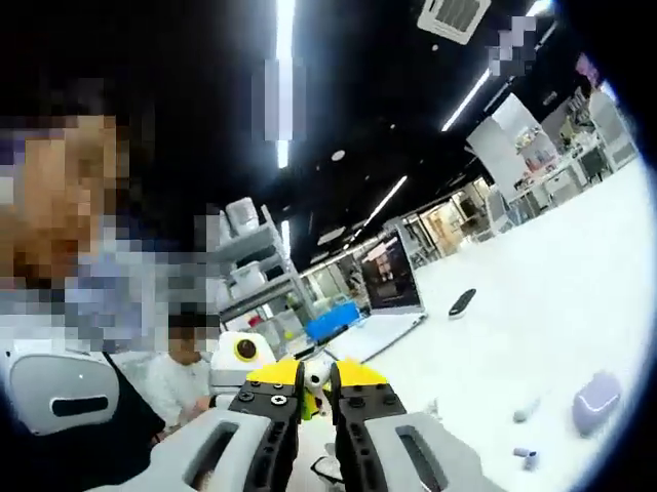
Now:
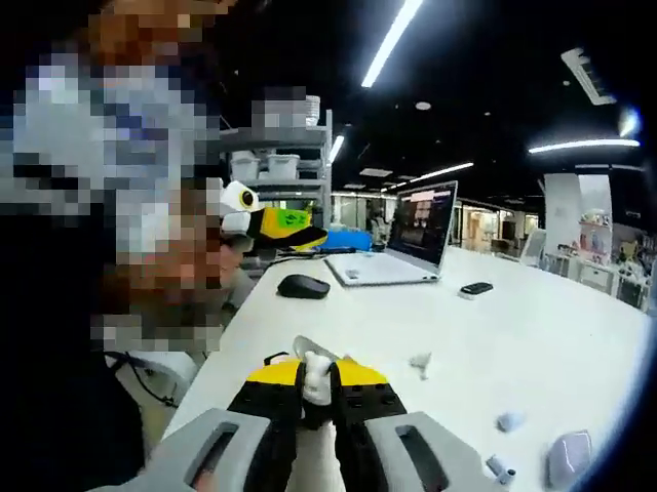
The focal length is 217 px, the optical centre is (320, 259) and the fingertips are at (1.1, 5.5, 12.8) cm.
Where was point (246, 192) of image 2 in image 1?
[243, 341]
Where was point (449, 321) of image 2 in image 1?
[448, 352]
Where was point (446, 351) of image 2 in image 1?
[453, 383]
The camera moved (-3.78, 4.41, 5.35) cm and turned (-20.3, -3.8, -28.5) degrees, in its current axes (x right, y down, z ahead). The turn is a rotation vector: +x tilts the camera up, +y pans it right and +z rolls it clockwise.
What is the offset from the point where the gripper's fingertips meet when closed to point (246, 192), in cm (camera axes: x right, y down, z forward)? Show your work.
Match in image 1: (243, 341)
Lens distortion: too large to triangulate
Depth by eye ≈ 28.8 cm
Right of the camera ≈ -10.6 cm
Down from the camera ≈ -9.7 cm
From the fingertips = (right, down, depth) - fingertips = (-10.6, -9.7, 28.8) - (1.1, 5.5, 12.8) = (-11.7, -15.2, 16.0) cm
If I closed now, would that point be between the fingertips? no
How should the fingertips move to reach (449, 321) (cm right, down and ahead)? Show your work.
Match in image 1: (448, 352)
Lens distortion: too large to triangulate
Depth by eye ≈ 28.4 cm
Right of the camera ≈ 20.0 cm
Down from the camera ≈ 9.6 cm
From the fingertips = (right, down, depth) - fingertips = (20.0, 9.6, 28.4) - (1.1, 5.5, 12.8) = (18.9, 4.1, 15.6) cm
If I closed now, would that point be between the fingertips? no
